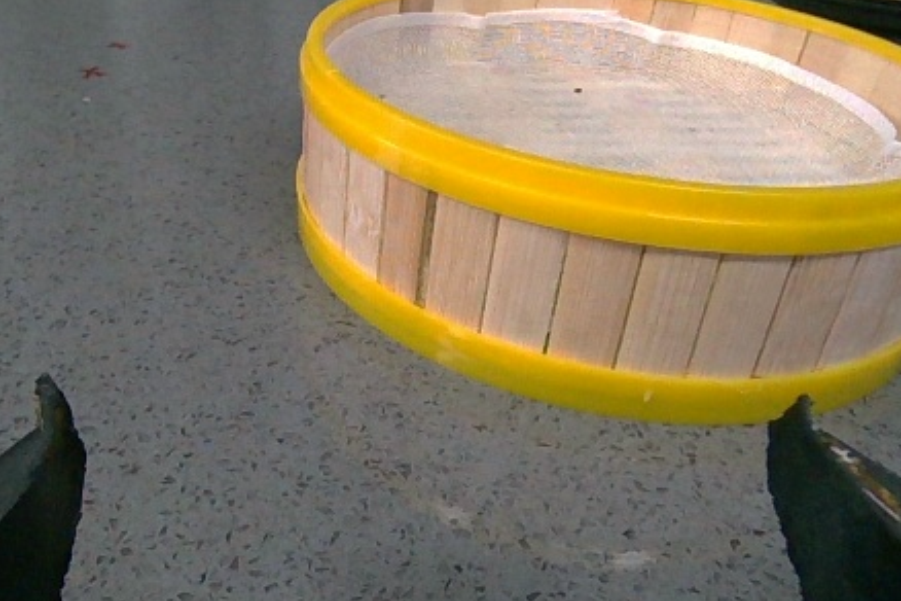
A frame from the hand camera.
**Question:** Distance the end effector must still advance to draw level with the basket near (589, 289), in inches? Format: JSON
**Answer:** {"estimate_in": 3.8}

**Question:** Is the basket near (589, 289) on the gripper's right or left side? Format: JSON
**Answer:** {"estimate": "right"}

